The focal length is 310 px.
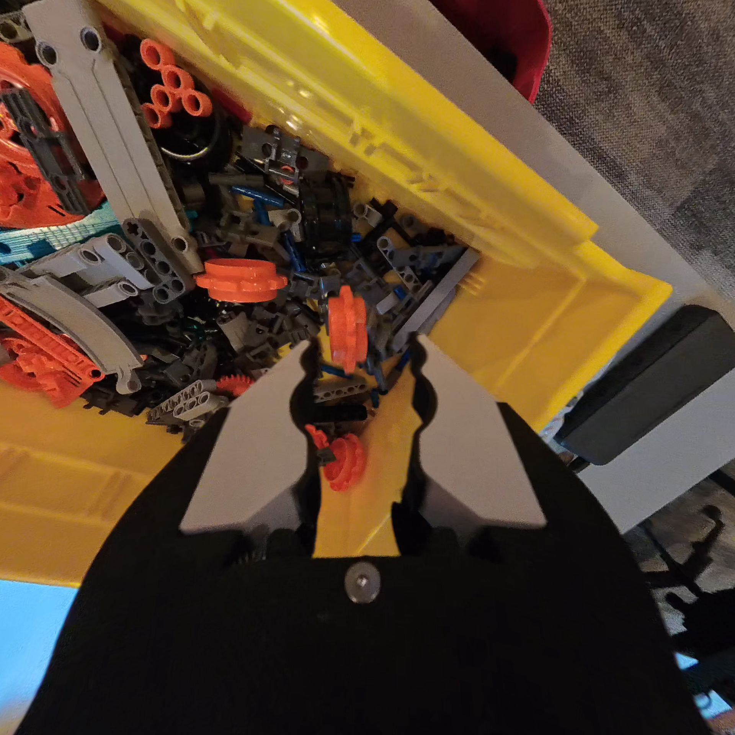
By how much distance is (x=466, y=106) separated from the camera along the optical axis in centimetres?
14.6

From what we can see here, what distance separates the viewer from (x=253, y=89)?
0.101 m

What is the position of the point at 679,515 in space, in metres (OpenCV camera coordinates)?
(1.721, 0.816, 1.700)

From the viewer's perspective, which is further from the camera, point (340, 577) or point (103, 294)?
point (103, 294)

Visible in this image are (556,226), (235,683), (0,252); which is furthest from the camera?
(0,252)

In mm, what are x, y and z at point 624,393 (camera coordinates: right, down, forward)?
(185, 19, 222)

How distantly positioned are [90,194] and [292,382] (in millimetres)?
117

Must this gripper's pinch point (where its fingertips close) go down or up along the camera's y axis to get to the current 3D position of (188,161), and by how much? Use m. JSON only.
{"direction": "up", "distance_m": 0.070}

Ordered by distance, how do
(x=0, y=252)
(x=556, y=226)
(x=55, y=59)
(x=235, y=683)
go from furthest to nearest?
(x=0, y=252) → (x=55, y=59) → (x=556, y=226) → (x=235, y=683)

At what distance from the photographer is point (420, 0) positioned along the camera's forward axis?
0.127m

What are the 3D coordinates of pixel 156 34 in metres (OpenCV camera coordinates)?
(-0.069, -0.109, 0.101)

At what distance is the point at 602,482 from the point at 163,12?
0.419 metres

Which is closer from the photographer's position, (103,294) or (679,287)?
(103,294)

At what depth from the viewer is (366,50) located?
59mm

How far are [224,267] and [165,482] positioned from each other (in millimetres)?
95

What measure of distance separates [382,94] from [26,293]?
163 millimetres

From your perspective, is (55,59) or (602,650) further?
(55,59)

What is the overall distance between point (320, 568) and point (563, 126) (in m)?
1.063

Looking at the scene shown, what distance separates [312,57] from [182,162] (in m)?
0.095

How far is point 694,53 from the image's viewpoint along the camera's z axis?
712mm

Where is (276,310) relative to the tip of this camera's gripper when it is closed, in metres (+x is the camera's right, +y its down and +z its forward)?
(-0.050, -0.019, 0.021)

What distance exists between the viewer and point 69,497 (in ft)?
0.497

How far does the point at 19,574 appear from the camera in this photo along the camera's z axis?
0.413 ft

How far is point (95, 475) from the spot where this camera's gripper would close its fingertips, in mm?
159

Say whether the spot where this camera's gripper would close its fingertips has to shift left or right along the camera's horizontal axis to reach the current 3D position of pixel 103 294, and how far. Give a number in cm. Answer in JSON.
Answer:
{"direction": "left", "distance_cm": 11.3}

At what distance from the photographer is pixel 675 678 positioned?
4.4 centimetres

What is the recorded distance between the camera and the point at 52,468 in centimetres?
15.7
